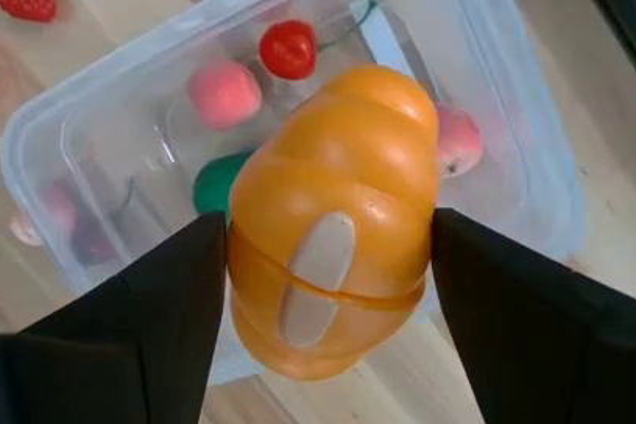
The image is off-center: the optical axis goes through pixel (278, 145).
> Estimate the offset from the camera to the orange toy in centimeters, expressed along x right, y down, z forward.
(0.8, 0.8, 8.9)
